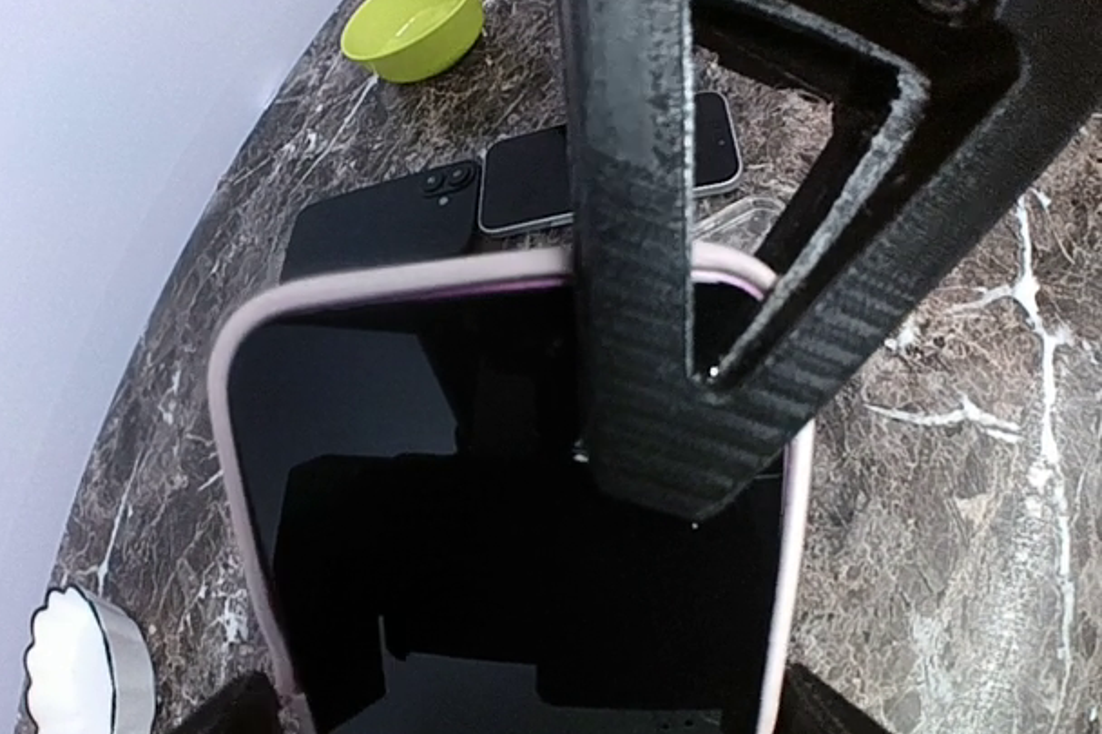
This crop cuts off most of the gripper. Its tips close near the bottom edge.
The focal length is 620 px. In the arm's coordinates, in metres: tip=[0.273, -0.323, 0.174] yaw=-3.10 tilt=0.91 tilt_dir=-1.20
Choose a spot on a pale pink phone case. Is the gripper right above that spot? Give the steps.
Pale pink phone case: at (241, 473)
Spot straight below the gripper: (522, 711)
Error right in the picture ≈ -0.023 m
Error up in the picture ≈ 0.033 m
Picture right, in the arm's axes = (cos(yaw), sin(yaw)) = (cos(-3.10), sin(-3.10)) = (-0.999, -0.042)
Picture up, in the arm's axes = (-sin(yaw), cos(yaw)) = (0.042, -0.999)
Move = error right × picture right + error up × picture up = -0.023 × (-0.999, -0.042) + 0.033 × (0.042, -0.999) = (0.024, -0.032) m
Goal = tip + move = (0.273, -0.323) + (0.024, -0.032) = (0.297, -0.355) m
Length of the move = √(0.024² + (-0.032)²) = 0.040 m
Lined up (within 0.02 m)? 0.040 ≥ 0.02, so no
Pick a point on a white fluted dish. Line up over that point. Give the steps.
White fluted dish: at (78, 682)
Spot straight below the gripper: (522, 711)
Error right in the picture ≈ -0.401 m
Error up in the picture ≈ -0.043 m (measured in the arm's xy plane; from this camera angle, the point appears above the landing spot)
Picture right, in the arm's axes = (cos(yaw), sin(yaw)) = (cos(-3.10), sin(-3.10)) = (-0.999, -0.042)
Picture up, in the arm's axes = (-sin(yaw), cos(yaw)) = (0.042, -0.999)
Move = error right × picture right + error up × picture up = -0.401 × (-0.999, -0.042) + (-0.043) × (0.042, -0.999) = (0.399, 0.060) m
Goal = tip + move = (0.273, -0.323) + (0.399, 0.060) = (0.672, -0.263) m
Length of the move = √(0.399² + 0.060²) = 0.403 m
Lined up already (within 0.02 m)? 0.403 ≥ 0.02, so no
